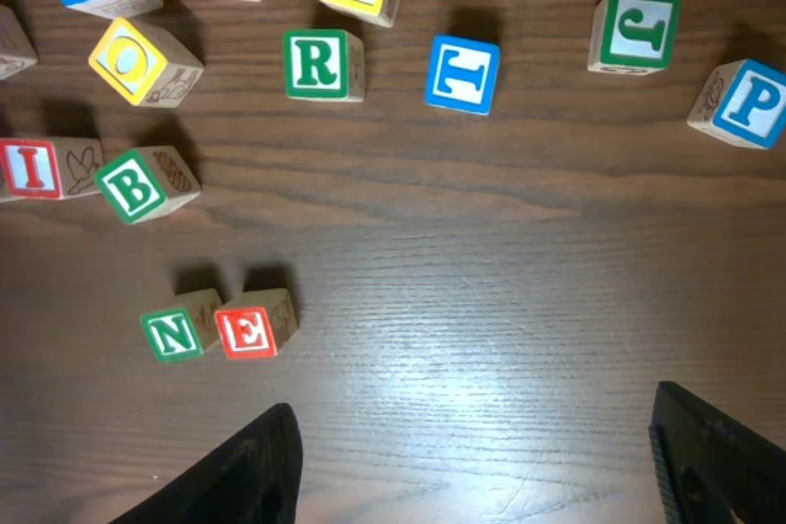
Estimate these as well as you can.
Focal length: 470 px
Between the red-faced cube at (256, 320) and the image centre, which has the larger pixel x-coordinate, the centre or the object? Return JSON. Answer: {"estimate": "the centre"}
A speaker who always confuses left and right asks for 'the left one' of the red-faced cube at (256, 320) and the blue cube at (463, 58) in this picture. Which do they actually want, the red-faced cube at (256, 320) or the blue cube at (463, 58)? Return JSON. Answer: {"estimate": "the blue cube"}
